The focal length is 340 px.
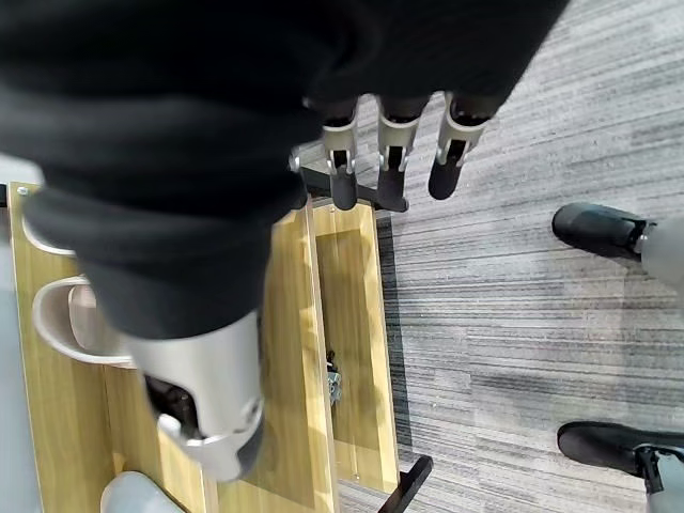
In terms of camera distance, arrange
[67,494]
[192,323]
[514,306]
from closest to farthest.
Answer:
[192,323]
[67,494]
[514,306]

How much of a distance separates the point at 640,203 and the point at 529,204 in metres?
0.14

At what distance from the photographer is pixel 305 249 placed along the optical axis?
46.6 centimetres

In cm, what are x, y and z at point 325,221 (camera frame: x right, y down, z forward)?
(-0.2, -9.8, 65.0)

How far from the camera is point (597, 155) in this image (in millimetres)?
505

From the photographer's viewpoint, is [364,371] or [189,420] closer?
[189,420]

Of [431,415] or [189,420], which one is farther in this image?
[431,415]

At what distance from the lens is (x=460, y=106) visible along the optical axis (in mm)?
106

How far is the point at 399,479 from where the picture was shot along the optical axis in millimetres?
617

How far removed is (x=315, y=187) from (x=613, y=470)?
621 millimetres

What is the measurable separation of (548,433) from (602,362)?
5.76 inches

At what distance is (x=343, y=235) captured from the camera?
637mm

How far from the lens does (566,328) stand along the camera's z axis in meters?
0.54

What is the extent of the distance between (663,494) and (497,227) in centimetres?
41.1

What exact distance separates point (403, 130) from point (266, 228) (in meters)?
0.10

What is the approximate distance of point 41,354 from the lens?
15.30 inches

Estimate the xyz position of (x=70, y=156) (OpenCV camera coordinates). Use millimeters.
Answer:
(-32, -14, 42)

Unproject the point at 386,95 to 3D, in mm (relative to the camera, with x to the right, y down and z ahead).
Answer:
(13, -38, 72)

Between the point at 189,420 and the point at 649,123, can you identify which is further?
the point at 649,123

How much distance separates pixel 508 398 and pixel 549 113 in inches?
18.88

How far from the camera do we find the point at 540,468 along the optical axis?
567 millimetres

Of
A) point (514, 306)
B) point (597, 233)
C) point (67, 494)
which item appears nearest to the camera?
point (67, 494)

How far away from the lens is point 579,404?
532mm
